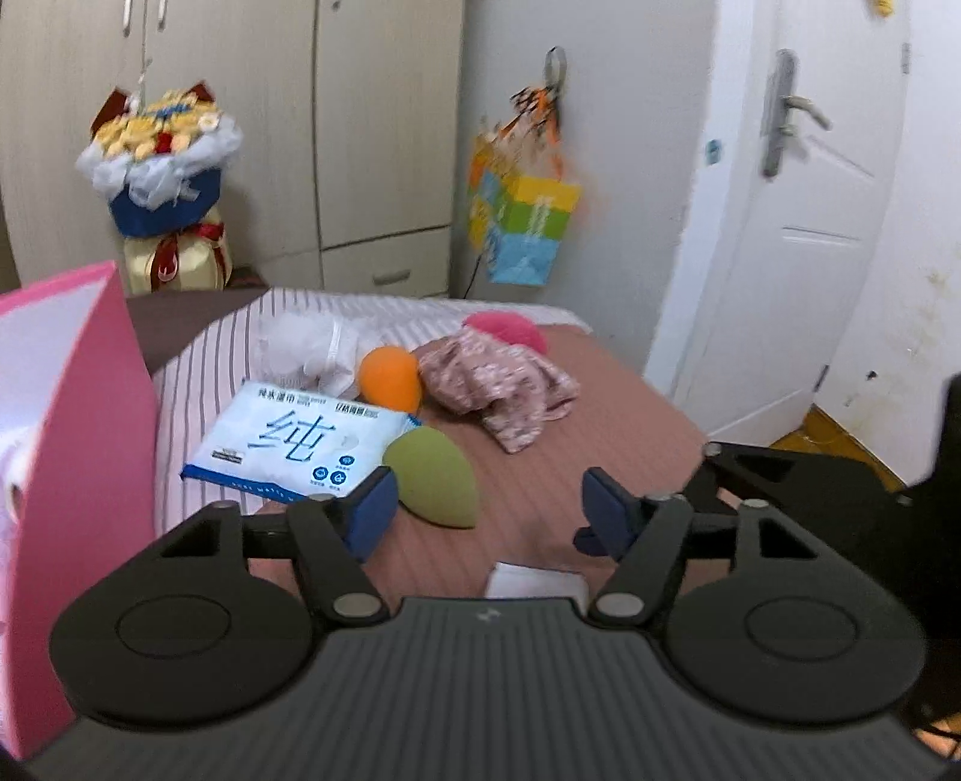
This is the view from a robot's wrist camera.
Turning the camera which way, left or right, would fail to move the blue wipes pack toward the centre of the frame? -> Right.
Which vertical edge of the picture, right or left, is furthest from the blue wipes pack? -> Right.
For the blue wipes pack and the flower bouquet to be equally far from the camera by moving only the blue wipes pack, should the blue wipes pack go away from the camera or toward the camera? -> Away from the camera.
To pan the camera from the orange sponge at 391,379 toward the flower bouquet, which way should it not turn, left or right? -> Right.
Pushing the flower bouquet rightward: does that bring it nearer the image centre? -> Yes.
